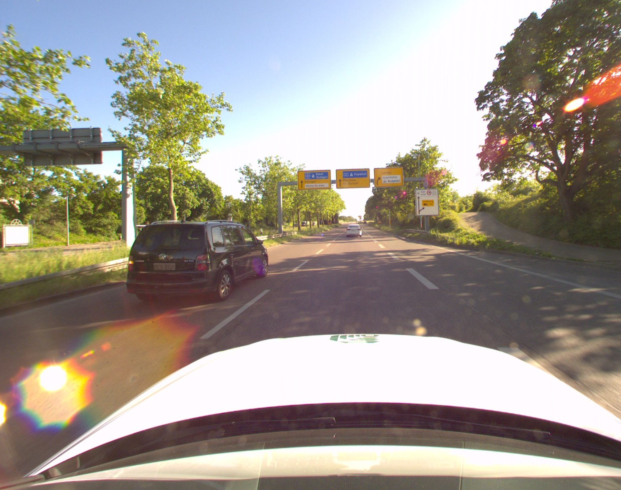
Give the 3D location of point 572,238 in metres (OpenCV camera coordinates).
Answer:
(13.25, -0.26, 13.51)

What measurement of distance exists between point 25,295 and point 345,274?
700 cm

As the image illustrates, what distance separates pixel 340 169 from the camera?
30241 mm

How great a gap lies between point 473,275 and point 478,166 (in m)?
10.8

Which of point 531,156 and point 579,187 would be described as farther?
point 531,156

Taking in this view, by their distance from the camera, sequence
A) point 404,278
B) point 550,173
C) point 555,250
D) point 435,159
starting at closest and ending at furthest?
point 404,278 → point 555,250 → point 550,173 → point 435,159

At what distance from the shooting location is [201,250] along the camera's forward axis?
575 cm

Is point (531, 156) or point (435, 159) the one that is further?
point (435, 159)

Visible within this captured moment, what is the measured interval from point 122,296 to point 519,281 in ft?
27.9

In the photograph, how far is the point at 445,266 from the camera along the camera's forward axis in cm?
1020

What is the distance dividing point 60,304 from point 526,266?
1270 cm

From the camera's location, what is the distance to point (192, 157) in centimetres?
1893

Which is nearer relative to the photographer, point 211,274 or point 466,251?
point 211,274

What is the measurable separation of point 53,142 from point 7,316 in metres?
17.0

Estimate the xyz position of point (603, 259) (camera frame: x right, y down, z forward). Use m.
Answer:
(10.77, 0.55, 9.69)

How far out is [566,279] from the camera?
285 inches

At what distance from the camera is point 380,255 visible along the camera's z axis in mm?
14670

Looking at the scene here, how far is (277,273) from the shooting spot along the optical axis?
9767mm

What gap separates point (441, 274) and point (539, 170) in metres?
16.0

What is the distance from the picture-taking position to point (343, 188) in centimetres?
3022

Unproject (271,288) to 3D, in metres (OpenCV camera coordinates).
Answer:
(-0.88, 1.03, 7.52)

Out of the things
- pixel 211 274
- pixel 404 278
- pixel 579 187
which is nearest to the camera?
pixel 211 274

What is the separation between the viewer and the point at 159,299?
511cm
